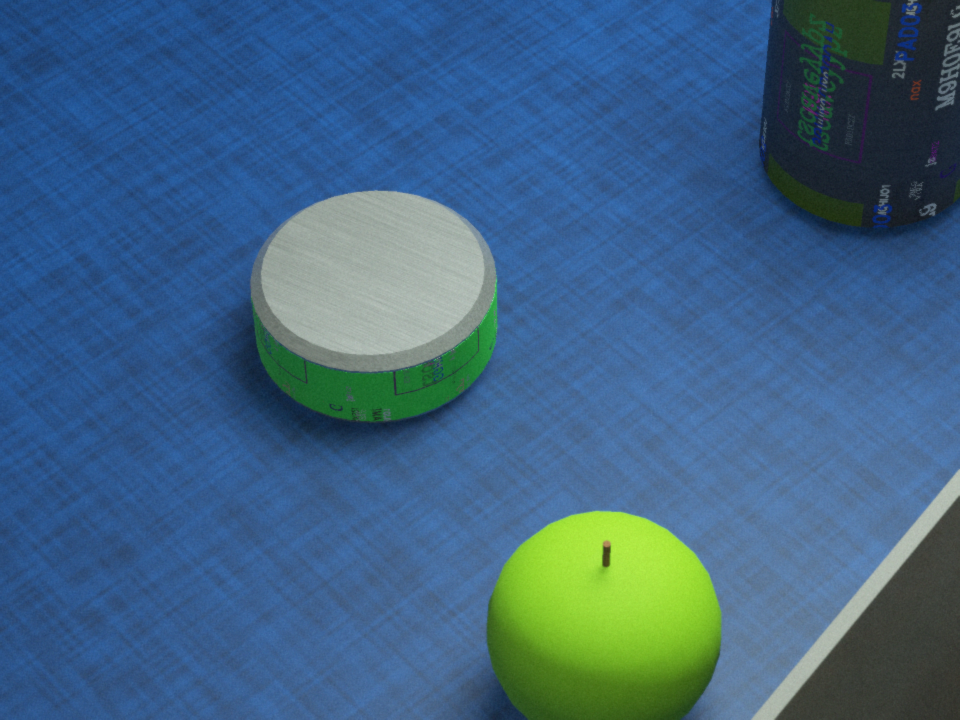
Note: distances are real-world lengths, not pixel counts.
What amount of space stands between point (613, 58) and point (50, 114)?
21.9 centimetres

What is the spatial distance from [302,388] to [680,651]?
18.6 cm

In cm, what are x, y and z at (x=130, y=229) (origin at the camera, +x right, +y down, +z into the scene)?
(-12.9, -4.8, 96.2)

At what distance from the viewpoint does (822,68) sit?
2.958 ft

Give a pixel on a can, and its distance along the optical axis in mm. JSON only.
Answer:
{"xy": [375, 306], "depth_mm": 888}

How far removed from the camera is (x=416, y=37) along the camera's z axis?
102.9 cm

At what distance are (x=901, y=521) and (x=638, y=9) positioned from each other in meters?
0.268

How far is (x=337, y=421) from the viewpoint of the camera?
0.901 meters

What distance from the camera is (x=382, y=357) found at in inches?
34.42

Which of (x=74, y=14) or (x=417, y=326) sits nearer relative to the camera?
(x=417, y=326)

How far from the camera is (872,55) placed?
887 millimetres

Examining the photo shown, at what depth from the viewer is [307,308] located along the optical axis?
0.888 m

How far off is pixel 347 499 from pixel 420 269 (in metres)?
0.084

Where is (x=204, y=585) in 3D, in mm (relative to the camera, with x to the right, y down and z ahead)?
(-90, 74, 856)

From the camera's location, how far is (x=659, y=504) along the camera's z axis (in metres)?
0.875

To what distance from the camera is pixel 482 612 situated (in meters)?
0.847

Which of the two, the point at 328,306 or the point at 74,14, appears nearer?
the point at 328,306

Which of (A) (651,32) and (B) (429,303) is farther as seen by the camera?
(A) (651,32)
